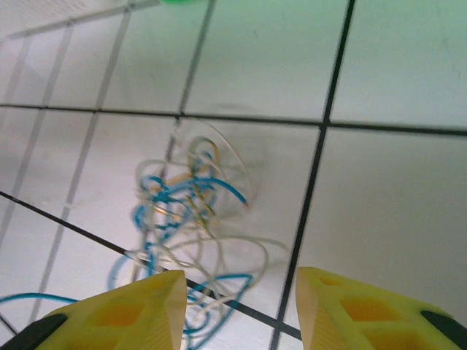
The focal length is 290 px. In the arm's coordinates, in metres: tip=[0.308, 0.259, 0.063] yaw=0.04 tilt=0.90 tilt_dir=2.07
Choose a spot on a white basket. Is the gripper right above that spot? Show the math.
White basket: at (20, 14)
Where the gripper would land: (293, 279)
Error right in the image: about -0.265 m
Error up in the image: about 0.269 m
Image right, in the arm's axes = (cos(yaw), sin(yaw)) = (cos(0.04), sin(0.04)) = (0.999, 0.040)
Image up, in the arm's axes = (-sin(yaw), cos(yaw)) = (-0.040, 0.999)
Move = error right * image right + error up * image up = -0.265 * (0.999, 0.040) + 0.269 * (-0.040, 0.999) = (-0.275, 0.258) m
New position = tip + move = (0.308, 0.259) + (-0.275, 0.258) = (0.033, 0.517) m
Distance to move = sqrt((-0.275)^2 + 0.258^2) = 0.377 m
Lined up (within 0.02 m)? 0.377 >= 0.02, so no
